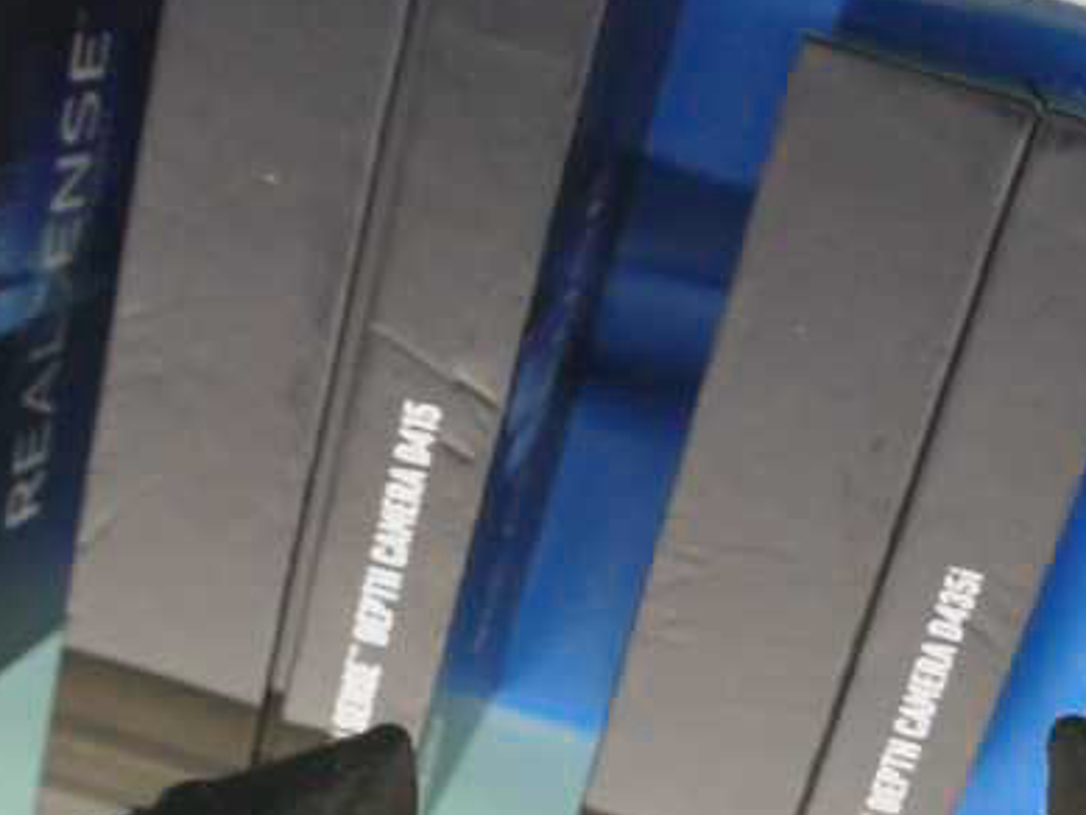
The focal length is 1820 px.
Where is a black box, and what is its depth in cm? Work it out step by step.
Position in the image: (894, 163)
Endpoints: (670, 506), (877, 575)
Size in the image = √((877 − 670)² + (575 − 506)²) = 218 px
True size ≈ 3.0 cm
Depth = focal length × true size / size in the image = 1820 × 3.0 / 218 = 25.0 cm
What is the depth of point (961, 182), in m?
0.23
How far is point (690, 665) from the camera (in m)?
0.26
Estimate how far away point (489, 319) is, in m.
0.24
